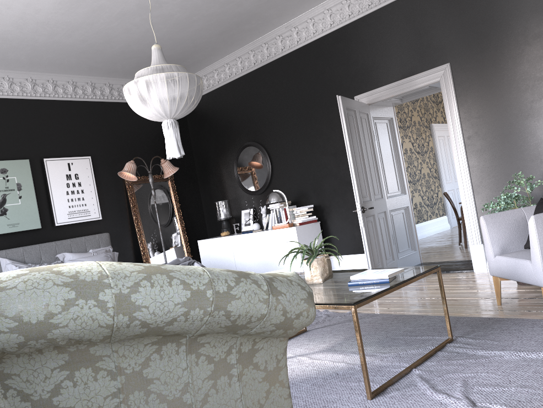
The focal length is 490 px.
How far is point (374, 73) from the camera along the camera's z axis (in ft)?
21.6

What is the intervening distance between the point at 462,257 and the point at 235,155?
4134 mm

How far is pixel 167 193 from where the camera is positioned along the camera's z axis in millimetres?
8976

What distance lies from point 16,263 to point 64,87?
294 centimetres

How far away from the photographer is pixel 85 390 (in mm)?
1357

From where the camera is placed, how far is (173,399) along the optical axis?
1507 mm

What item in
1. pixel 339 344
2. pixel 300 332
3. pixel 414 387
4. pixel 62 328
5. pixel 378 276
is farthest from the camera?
pixel 300 332

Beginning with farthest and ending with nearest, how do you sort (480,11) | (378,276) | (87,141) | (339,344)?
(87,141), (480,11), (339,344), (378,276)

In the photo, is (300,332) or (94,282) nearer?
(94,282)

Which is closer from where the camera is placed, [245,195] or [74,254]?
[74,254]

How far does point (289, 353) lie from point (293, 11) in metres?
4.99

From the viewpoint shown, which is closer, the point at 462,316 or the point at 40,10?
the point at 462,316

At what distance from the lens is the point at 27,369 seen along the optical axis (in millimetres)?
1296

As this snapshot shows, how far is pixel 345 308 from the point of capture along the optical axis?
111 inches

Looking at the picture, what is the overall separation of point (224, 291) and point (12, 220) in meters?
6.71

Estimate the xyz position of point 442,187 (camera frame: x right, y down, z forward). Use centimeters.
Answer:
(407, -39, 1162)

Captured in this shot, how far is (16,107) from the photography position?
7.39 metres

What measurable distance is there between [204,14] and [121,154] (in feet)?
10.1

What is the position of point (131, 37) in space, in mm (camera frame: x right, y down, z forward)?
(-1966, -2329, 6896)

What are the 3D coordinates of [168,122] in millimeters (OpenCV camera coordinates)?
(-1007, -796, 4812)

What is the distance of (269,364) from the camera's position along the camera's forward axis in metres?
1.79

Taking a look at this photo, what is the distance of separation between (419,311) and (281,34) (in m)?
4.85

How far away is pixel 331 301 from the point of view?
2.96 metres
